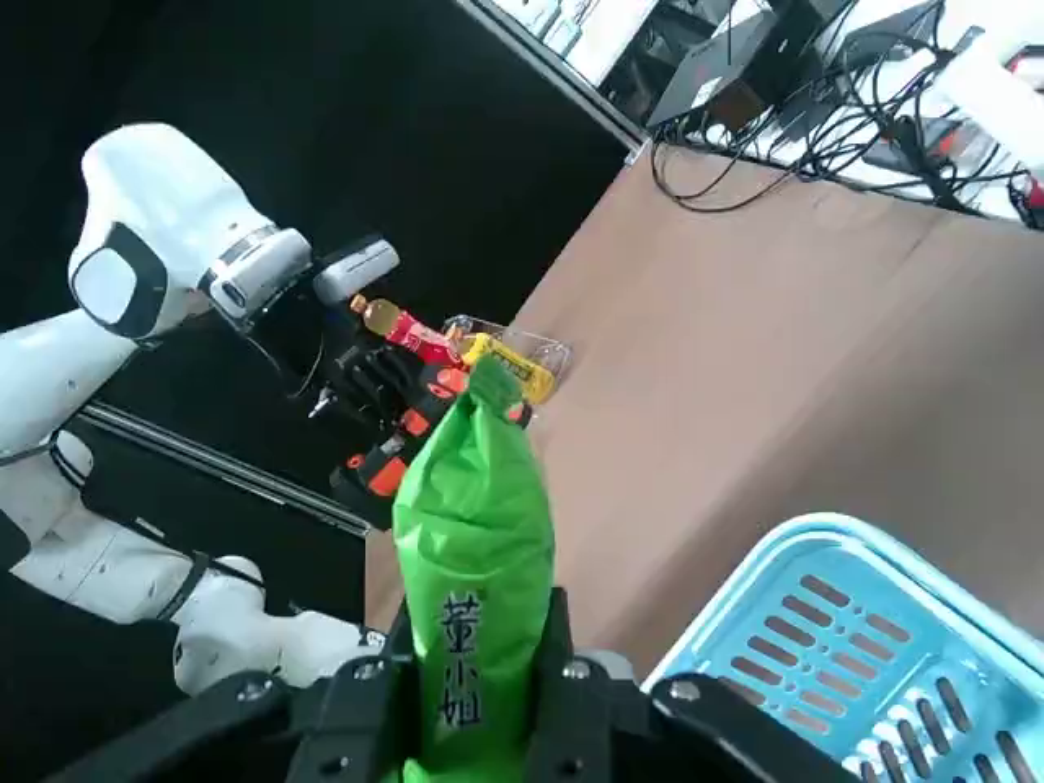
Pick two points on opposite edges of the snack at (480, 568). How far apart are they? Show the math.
Actual size: about 3.0 cm
Opposite edges: (402, 572), (553, 566)
Size in the image = sqrt((553 - 402)^2 + (572 - 566)^2) = 151 px
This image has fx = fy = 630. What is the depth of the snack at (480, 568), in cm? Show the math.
Distance from the camera = focal length * actual size / size in the image = 630 * 3.0 / 151 = 12.5 cm
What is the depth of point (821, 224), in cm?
80.5
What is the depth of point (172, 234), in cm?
45.4
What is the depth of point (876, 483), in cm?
58.1
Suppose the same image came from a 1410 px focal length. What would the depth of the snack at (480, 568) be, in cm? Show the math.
Distance from the camera = focal length * actual size / size in the image = 1410 * 3.0 / 151 = 28.0 cm
